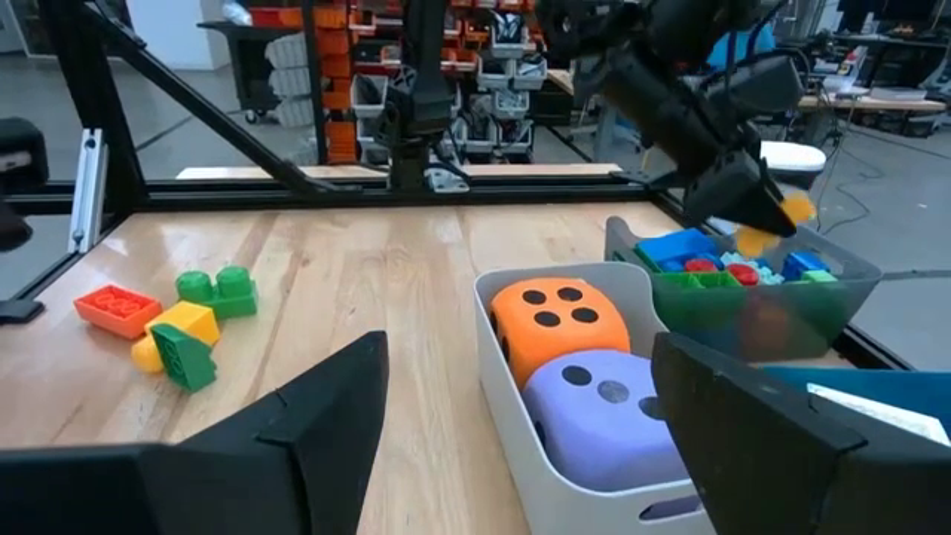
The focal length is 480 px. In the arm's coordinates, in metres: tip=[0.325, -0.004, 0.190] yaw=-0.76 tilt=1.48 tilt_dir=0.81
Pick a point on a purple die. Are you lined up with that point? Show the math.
Purple die: at (604, 401)
Spot straight below the gripper: below the picture
Offset right in the picture ≈ 0.055 m
Offset up in the picture ≈ 0.100 m
Picture right, in the arm's axes = (cos(yaw), sin(yaw)) = (cos(-0.76), sin(-0.76)) = (0.725, -0.689)
Picture up, in the arm's axes = (-sin(yaw), cos(yaw)) = (0.689, 0.725)
Move = offset right · picture right + offset up · picture up = 0.055 · (0.725, -0.689) + 0.100 · (0.689, 0.725) = (0.109, 0.035) m
Goal = tip + move = (0.325, -0.004) + (0.109, 0.035) = (0.434, 0.031) m
Distance to move = √(0.109² + 0.035²) = 0.114 m
Lined up (within 0.02 m)? 0.114 ≥ 0.02, so no
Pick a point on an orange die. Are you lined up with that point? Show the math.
Orange die: at (557, 321)
Spot straight below the gripper: below the picture
Offset right in the picture ≈ 0.041 m
Offset up in the picture ≈ 0.169 m
Picture right, in the arm's axes = (cos(yaw), sin(yaw)) = (cos(-0.76), sin(-0.76)) = (0.725, -0.689)
Picture up, in the arm's axes = (-sin(yaw), cos(yaw)) = (0.689, 0.725)
Move = offset right · picture right + offset up · picture up = 0.041 · (0.725, -0.689) + 0.169 · (0.689, 0.725) = (0.146, 0.094) m
Goal = tip + move = (0.325, -0.004) + (0.146, 0.094) = (0.471, 0.090) m
Distance to move = √(0.146² + 0.094²) = 0.174 m
Lined up (within 0.02 m)? 0.174 ≥ 0.02, so no
